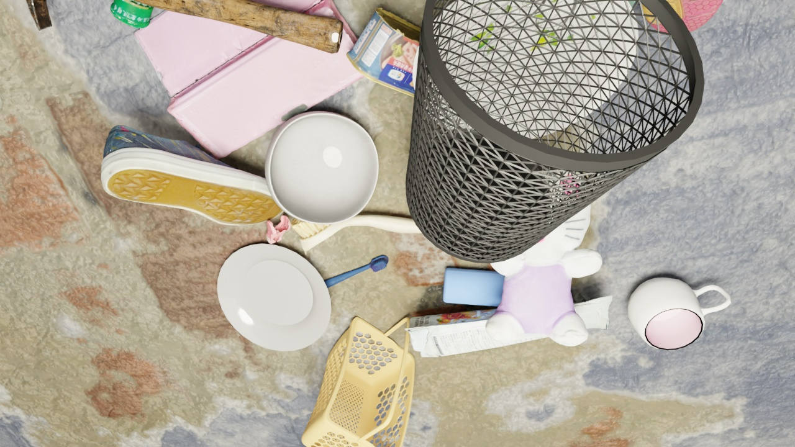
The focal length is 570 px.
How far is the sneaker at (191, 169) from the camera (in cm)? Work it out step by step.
Edge pixels: (101, 163), (281, 210)
Actual span across the view ≈ 22.0 cm
Span in pixels = √((281 - 101)² + (210 - 163)²) = 186 px
Depth = focal length · actual span / span in pixels = 570 · 22.0 / 186 = 67.4 cm
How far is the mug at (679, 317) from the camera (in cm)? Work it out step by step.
Edge pixels: (627, 303), (730, 303)
Actual span across the view ≈ 13.6 cm
Span in pixels = 730 - 627 = 103 px
Depth = focal length · actual span / span in pixels = 570 · 13.6 / 103 = 75.3 cm
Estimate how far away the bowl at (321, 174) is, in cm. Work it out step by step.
Edge pixels: (265, 167), (378, 167)
Actual span across the view ≈ 13.6 cm
Span in pixels = 378 - 265 = 113 px
Depth = focal length · actual span / span in pixels = 570 · 13.6 / 113 = 68.6 cm
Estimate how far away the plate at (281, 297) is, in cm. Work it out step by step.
Edge pixels: (218, 298), (330, 298)
Actual span across the view ≈ 16.3 cm
Span in pixels = 330 - 218 = 112 px
Depth = focal length · actual span / span in pixels = 570 · 16.3 / 112 = 83.0 cm
